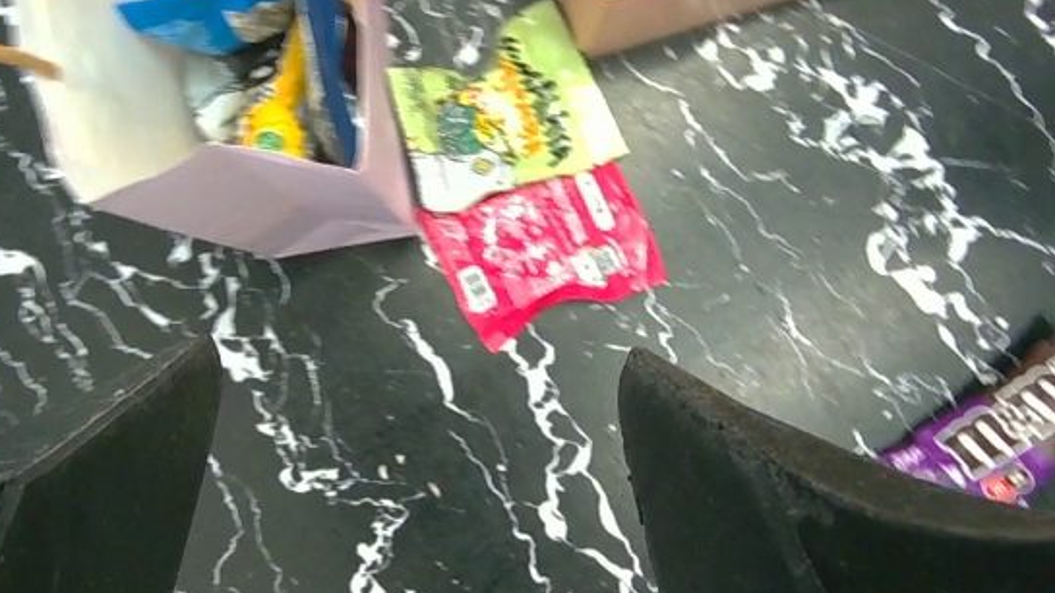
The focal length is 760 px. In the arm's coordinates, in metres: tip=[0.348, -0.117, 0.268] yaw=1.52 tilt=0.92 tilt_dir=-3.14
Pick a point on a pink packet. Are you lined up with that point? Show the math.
Pink packet: pixel (556, 241)
Spot straight below the gripper: (456, 326)
Error right in the image ~ 0.051 m
Error up in the image ~ 0.044 m
Image right, in the arm's axes = (cos(yaw), sin(yaw)) = (cos(1.52), sin(1.52)) = (0.051, 0.999)
Image up, in the arm's axes = (-sin(yaw), cos(yaw)) = (-0.999, 0.051)
Move = error right * image right + error up * image up = 0.051 * (0.051, 0.999) + 0.044 * (-0.999, 0.051) = (-0.041, 0.053) m
New position = tip + move = (0.348, -0.117) + (-0.041, 0.053) = (0.307, -0.064) m
Distance to move = sqrt((-0.041)**2 + 0.053**2) = 0.067 m
Lined up (within 0.02 m)? 0.067 >= 0.02, so no
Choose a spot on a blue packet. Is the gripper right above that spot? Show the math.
Blue packet: pixel (233, 10)
Spot straight below the gripper: (456, 326)
Error right in the image ~ -0.079 m
Error up in the image ~ 0.119 m
Image right, in the arm's axes = (cos(yaw), sin(yaw)) = (cos(1.52), sin(1.52)) = (0.051, 0.999)
Image up, in the arm's axes = (-sin(yaw), cos(yaw)) = (-0.999, 0.051)
Move = error right * image right + error up * image up = -0.079 * (0.051, 0.999) + 0.119 * (-0.999, 0.051) = (-0.123, -0.073) m
New position = tip + move = (0.348, -0.117) + (-0.123, -0.073) = (0.225, -0.190) m
Distance to move = sqrt((-0.123)**2 + (-0.073)**2) = 0.143 m
Lined up (within 0.02 m)? 0.143 >= 0.02, so no
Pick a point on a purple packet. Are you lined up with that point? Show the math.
Purple packet: pixel (990, 446)
Spot straight below the gripper: (456, 326)
Error right in the image ~ 0.252 m
Error up in the image ~ -0.054 m
Image right, in the arm's axes = (cos(yaw), sin(yaw)) = (cos(1.52), sin(1.52)) = (0.051, 0.999)
Image up, in the arm's axes = (-sin(yaw), cos(yaw)) = (-0.999, 0.051)
Move = error right * image right + error up * image up = 0.252 * (0.051, 0.999) + (-0.054) * (-0.999, 0.051) = (0.067, 0.249) m
New position = tip + move = (0.348, -0.117) + (0.067, 0.249) = (0.415, 0.132) m
Distance to move = sqrt(0.067**2 + 0.249**2) = 0.258 m
Lined up (within 0.02 m)? 0.258 >= 0.02, so no
